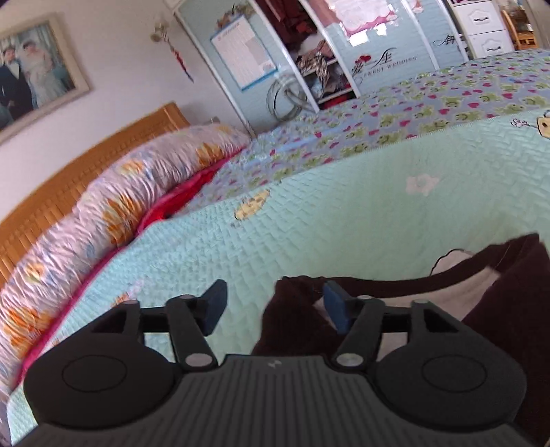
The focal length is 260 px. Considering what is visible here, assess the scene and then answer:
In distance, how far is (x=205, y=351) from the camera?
0.202 ft

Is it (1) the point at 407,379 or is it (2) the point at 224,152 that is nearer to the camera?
(1) the point at 407,379

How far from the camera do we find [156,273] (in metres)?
0.502

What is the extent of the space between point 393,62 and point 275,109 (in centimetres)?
109.3

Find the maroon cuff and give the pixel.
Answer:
(292, 320)

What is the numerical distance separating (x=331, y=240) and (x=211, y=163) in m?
0.999

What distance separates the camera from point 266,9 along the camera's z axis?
60.31 inches

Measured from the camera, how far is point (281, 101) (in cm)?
203.1

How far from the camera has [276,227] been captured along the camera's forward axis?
0.390 metres

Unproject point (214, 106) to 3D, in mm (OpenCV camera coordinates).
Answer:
(-550, -1040, 2018)

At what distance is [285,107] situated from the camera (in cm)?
205.5

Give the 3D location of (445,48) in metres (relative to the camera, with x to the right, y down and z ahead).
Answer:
(1.191, -1.254, 1.187)

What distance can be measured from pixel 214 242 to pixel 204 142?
0.821m

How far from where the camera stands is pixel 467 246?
0.173 m

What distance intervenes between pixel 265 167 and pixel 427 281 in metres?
0.632

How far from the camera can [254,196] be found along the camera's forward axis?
1.798 feet

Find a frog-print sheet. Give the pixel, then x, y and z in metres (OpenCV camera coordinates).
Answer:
(413, 113), at (0.318, -0.260, 0.498)

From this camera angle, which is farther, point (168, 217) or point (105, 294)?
point (168, 217)

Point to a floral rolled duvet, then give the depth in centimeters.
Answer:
(120,206), 79.0 centimeters
